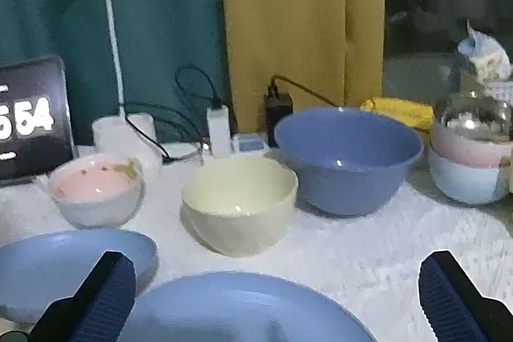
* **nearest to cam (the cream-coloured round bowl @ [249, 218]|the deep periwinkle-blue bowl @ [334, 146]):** The cream-coloured round bowl
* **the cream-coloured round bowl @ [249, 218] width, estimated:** 4.2 in
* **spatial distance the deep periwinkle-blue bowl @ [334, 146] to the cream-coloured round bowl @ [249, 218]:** 7.8 in
